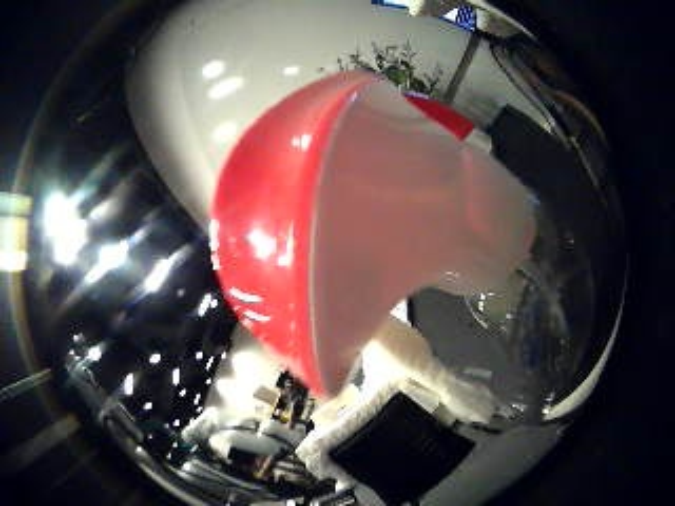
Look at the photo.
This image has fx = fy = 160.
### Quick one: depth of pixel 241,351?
That's 198.5in.

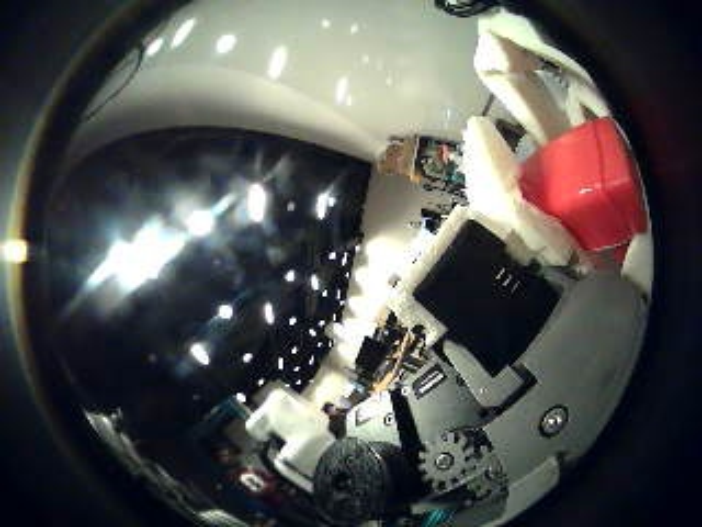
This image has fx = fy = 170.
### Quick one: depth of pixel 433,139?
That's 58.5in.

